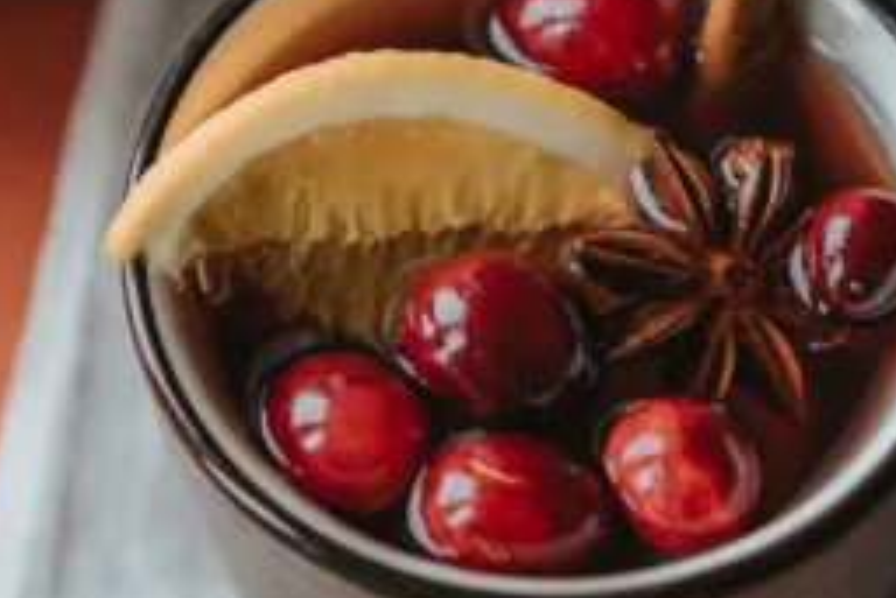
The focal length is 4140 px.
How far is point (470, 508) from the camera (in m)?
0.40
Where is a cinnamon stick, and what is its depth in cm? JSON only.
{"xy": [740, 1], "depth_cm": 41.4}
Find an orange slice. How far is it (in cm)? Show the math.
Location: (379, 180)
Endpoints: (113, 222), (645, 131)
Apparent size = √((645 − 113)² + (222 − 131)²) = 540 px
True size ≈ 5.3 cm
Distance = focal length × true size ÷ apparent size = 4140 × 5.3 ÷ 540 = 40.6 cm
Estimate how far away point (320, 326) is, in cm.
41.5
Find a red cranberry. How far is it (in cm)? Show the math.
Location: (509, 505)
Endpoints: (414, 494), (607, 519)
Apparent size = √((607 − 414)² + (519 − 494)²) = 195 px
True size ≈ 1.9 cm
Distance = focal length × true size ÷ apparent size = 4140 × 1.9 ÷ 195 = 40.3 cm
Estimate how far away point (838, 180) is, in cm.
42.3
